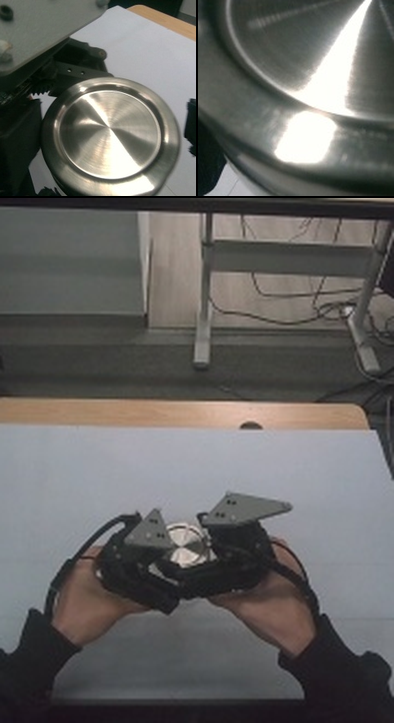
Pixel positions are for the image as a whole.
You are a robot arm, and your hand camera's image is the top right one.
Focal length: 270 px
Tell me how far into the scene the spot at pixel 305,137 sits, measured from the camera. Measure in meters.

The spot at pixel 305,137 lies at roughly 0.06m from the camera.

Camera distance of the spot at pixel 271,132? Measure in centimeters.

The estimated depth of the spot at pixel 271,132 from the camera is 6cm.

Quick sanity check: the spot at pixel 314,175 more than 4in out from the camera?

no

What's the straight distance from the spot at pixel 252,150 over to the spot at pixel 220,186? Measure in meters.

Between the spot at pixel 252,150 and the spot at pixel 220,186, the distance is 0.15m.

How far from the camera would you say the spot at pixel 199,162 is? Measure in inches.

Relative to the camera, the spot at pixel 199,162 sits at a depth of 3in.

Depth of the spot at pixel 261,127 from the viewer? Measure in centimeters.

The camera is separated from the spot at pixel 261,127 by 6cm.

